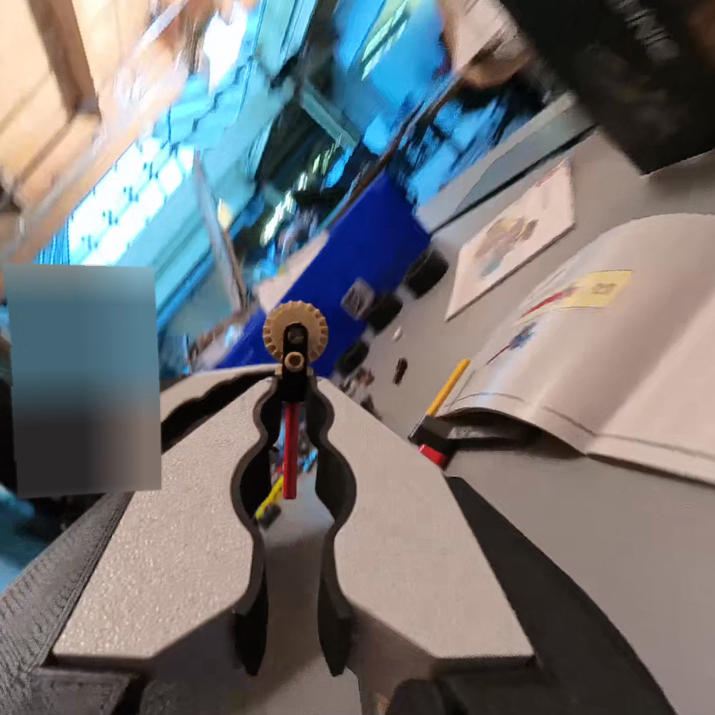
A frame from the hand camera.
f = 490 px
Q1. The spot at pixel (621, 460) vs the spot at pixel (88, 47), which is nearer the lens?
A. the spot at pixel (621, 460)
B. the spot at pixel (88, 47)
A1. A.

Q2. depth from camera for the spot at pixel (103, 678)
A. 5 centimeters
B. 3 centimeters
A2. A.

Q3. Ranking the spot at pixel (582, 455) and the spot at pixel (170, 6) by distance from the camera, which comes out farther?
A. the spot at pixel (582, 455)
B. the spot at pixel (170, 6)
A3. B.

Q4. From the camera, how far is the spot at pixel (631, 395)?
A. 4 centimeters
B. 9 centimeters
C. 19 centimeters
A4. C.

